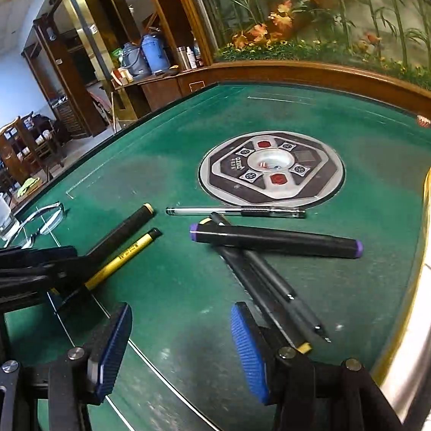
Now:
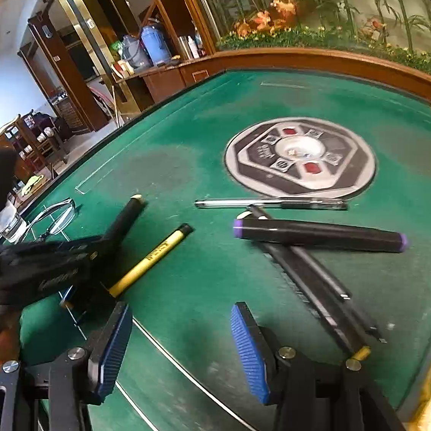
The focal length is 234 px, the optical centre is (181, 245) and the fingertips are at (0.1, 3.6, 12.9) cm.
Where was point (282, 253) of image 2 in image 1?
[234, 256]
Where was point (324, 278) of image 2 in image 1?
[272, 279]
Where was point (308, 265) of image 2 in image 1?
[258, 267]
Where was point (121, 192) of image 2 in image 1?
[105, 197]
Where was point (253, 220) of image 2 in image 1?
[211, 226]
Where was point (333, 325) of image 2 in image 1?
[276, 322]
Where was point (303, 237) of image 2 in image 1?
[255, 242]
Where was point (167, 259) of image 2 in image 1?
[136, 260]
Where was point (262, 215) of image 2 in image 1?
[221, 222]
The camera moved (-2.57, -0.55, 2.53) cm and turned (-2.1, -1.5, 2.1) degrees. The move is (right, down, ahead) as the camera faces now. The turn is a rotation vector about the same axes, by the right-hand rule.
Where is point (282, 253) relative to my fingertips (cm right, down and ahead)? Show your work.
Same point in image 1: (234, 256)
Lens distortion: too large to triangulate
Estimated depth ≈ 15.8 cm
Right of the camera ≈ 7.3 cm
Down from the camera ≈ 0.6 cm
From the fingertips = (right, down, depth) − fingertips = (7.3, 0.6, 15.8) − (0.1, 3.6, 12.9) = (7.2, -3.0, 2.9) cm
Would closing now pinch that exact spot? no
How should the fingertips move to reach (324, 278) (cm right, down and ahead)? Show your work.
Same point in image 1: (272, 279)
Lens distortion: too large to triangulate
Estimated depth ≈ 13.8 cm
Right of the camera ≈ 9.8 cm
Down from the camera ≈ 2.3 cm
From the fingertips = (right, down, depth) − fingertips = (9.8, 2.3, 13.8) − (0.1, 3.6, 12.9) = (9.7, -1.3, 0.9) cm
Would closing now pinch that exact spot? no
